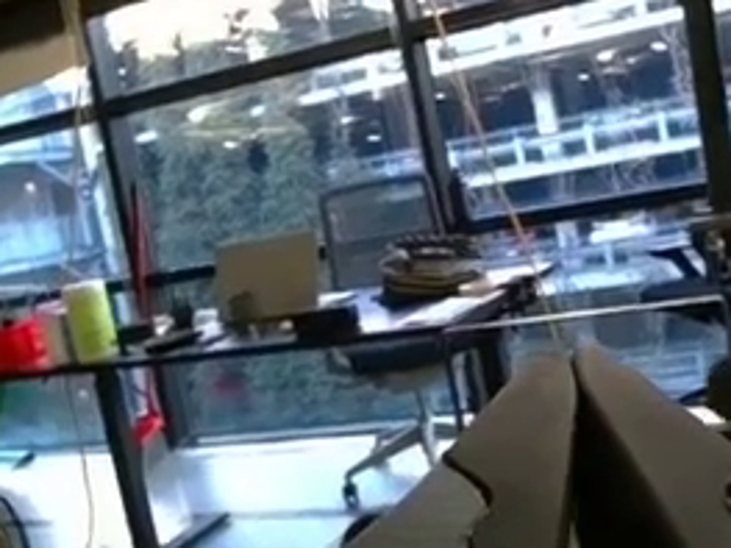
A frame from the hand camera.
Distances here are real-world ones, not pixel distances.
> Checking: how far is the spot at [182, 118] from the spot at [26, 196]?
About 0.76 m.
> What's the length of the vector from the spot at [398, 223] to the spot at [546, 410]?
About 3.42 m.
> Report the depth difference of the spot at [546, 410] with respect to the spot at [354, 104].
About -3.39 m.
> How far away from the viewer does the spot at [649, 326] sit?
About 3.12 m.
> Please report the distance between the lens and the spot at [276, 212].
About 3.66 m.
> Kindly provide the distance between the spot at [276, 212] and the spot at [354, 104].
About 0.54 m.
